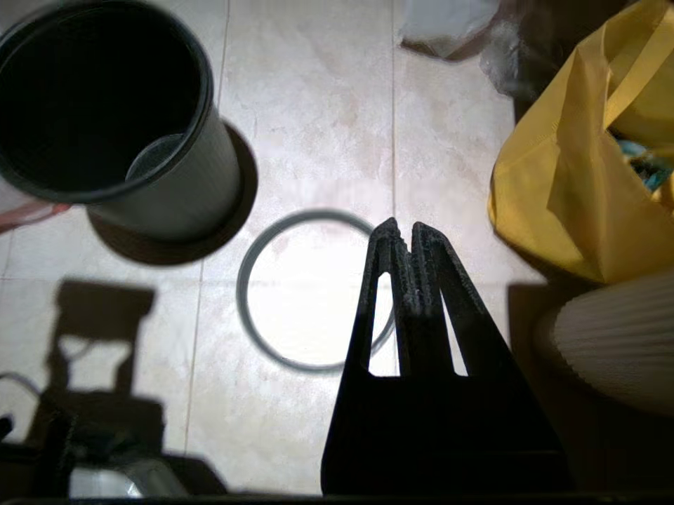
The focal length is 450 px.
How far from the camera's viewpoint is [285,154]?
77.5 cm

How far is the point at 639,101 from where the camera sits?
1.583 feet

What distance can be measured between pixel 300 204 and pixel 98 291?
0.34 meters

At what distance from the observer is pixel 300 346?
0.70m

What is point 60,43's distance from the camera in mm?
567

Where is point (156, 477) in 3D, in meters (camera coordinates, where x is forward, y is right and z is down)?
(0.472, -0.182, 0.229)

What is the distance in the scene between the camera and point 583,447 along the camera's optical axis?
0.64 metres

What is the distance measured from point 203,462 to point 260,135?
52.1 centimetres

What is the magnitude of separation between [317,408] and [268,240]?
27.2cm

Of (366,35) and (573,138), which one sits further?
(366,35)

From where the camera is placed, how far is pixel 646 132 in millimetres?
516

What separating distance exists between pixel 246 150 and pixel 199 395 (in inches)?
15.75

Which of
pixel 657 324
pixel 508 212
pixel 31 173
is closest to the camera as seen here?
pixel 657 324

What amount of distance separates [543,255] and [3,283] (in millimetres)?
831

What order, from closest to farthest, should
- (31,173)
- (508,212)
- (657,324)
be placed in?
(657,324), (31,173), (508,212)

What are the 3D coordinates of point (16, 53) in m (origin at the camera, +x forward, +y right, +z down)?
(0.540, -0.362, -0.226)

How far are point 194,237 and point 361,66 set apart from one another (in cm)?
41.6

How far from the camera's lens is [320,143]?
775 mm

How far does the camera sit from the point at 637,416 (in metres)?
0.66

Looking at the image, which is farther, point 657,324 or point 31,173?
point 31,173

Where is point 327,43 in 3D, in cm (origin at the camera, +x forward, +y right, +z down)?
(82.5, -1.7, -38.1)

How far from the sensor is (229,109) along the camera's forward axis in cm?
80.6
